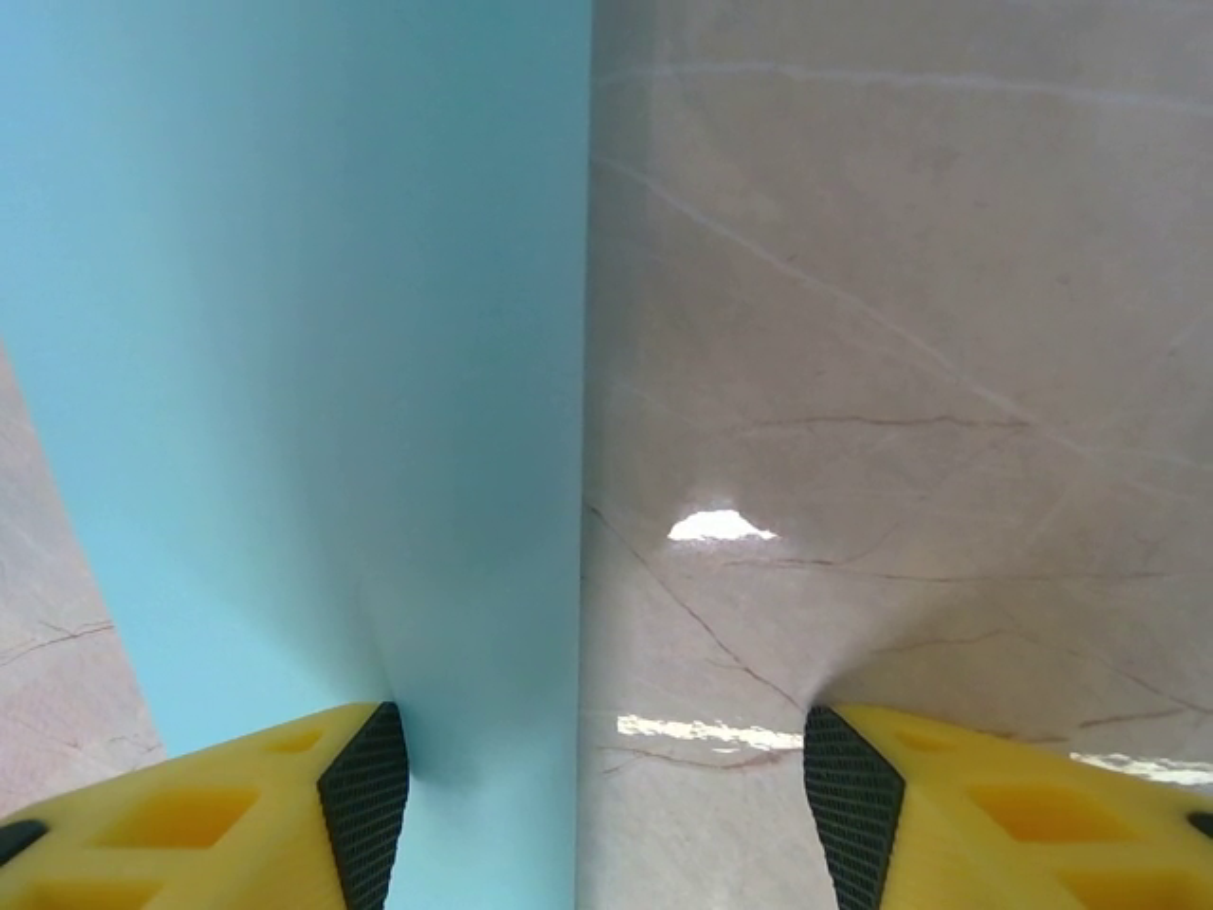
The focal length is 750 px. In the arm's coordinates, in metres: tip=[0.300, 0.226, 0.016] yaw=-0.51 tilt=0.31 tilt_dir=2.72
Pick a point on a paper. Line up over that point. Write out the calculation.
Paper: at (325, 380)
Where the gripper would land: (625, 697)
Offset right in the image ≈ -0.036 m
Offset up in the image ≈ 0.042 m
Image right, in the arm's axes = (cos(yaw), sin(yaw)) = (cos(-0.51), sin(-0.51)) = (0.873, -0.488)
Image up, in the arm's axes = (-sin(yaw), cos(yaw)) = (0.488, 0.873)
Move = offset right × image right + offset up × image up = -0.036 × (0.873, -0.488) + 0.042 × (0.488, 0.873) = (-0.011, 0.054) m
Goal = tip + move = (0.300, 0.226) + (-0.011, 0.054) = (0.289, 0.280) m
Length of the move = √((-0.011)² + 0.054²) = 0.055 m
Already lined up (within 0.02 m)? 0.055 ≥ 0.02, so no
